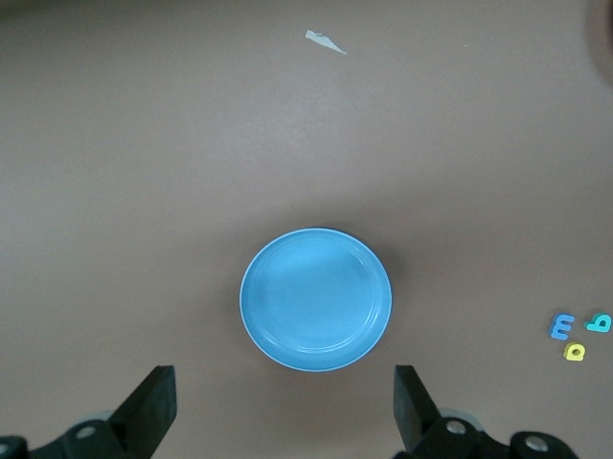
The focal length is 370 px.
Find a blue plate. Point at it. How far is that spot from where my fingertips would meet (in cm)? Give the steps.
Where the fingertips would meet: pixel (286, 373), depth ≈ 16.4 cm
Blue plate: pixel (316, 291), depth ≈ 50.0 cm
Forward = object depth - fingertip depth = 50.0 - 16.4 = 33.6 cm
Right of the fingertips ≈ 2.0 cm
Down from the fingertips ≈ 1.5 cm
Straight-line distance = sqrt(forward^2 + right^2 + down^2) = sqrt(33.6^2 + 2.0^2 + 1.5^2) = 33.7 cm
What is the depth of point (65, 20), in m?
0.446
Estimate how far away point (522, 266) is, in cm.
49.8
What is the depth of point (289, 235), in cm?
46.9
